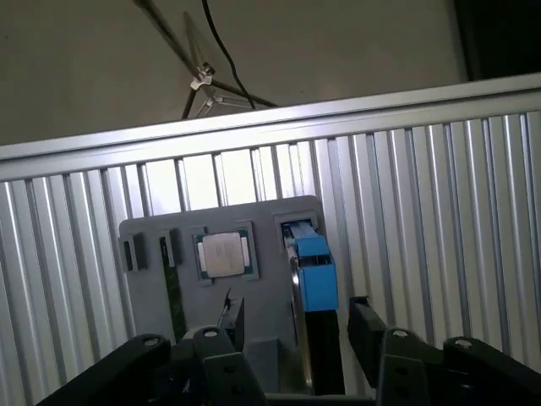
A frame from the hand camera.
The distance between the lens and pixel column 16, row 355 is 352 millimeters.
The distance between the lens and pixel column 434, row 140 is 339 millimeters.
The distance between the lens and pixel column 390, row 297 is 347 millimeters.
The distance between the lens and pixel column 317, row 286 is 186 millimeters.
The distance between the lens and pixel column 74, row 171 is 342 millimeters.
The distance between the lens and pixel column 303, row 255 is 195 millimeters.
